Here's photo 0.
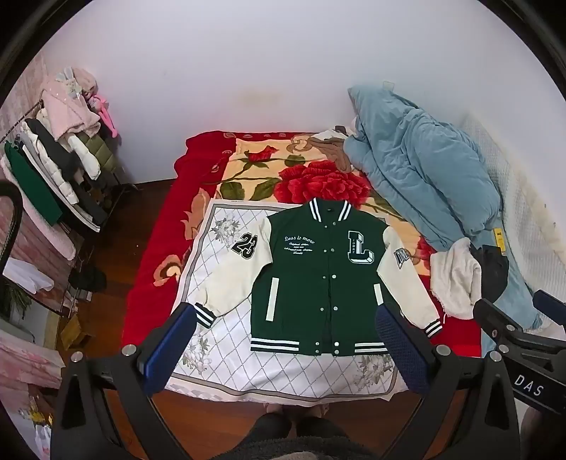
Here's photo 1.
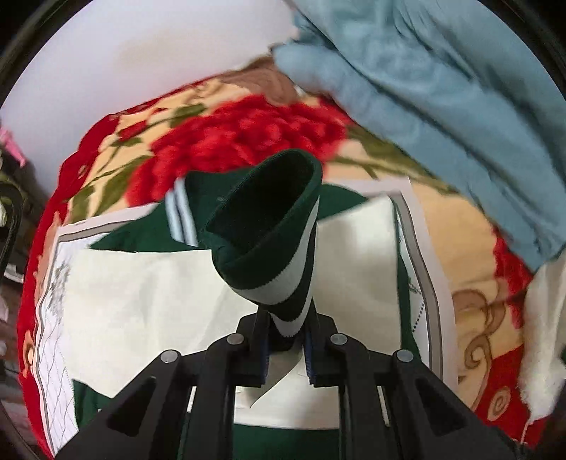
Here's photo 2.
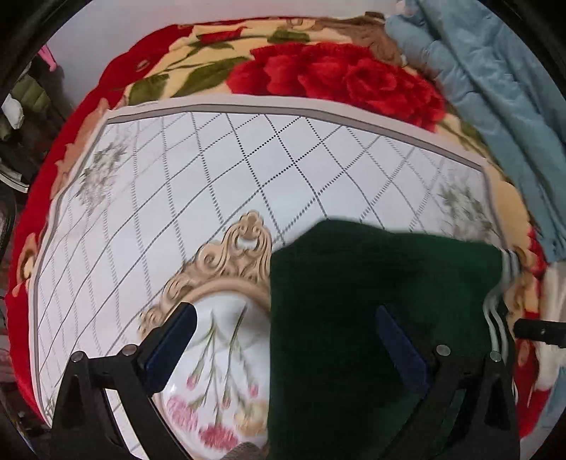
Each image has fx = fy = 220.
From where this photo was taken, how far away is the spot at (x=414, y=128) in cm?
32 centimeters
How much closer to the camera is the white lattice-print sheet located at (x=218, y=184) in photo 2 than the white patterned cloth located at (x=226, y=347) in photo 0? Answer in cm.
40 centimeters
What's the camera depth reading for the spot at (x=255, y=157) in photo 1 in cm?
36 centimeters
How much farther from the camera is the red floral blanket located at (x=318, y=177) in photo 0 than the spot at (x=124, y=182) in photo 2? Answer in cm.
84 centimeters
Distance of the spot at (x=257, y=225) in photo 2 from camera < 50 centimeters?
Yes
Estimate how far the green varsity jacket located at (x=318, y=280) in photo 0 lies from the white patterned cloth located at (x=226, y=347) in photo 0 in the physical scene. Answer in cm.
43 centimeters
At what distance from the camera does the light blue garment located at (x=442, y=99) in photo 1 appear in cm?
28 centimeters
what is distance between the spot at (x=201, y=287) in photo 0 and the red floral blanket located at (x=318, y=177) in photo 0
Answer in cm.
80 centimeters
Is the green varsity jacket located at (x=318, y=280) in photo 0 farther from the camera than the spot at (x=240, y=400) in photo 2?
Yes
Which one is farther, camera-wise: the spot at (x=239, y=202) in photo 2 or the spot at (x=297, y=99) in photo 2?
The spot at (x=297, y=99) in photo 2
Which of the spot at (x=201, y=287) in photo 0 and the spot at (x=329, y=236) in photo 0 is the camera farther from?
The spot at (x=329, y=236) in photo 0
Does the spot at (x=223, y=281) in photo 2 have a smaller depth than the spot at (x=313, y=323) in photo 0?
Yes
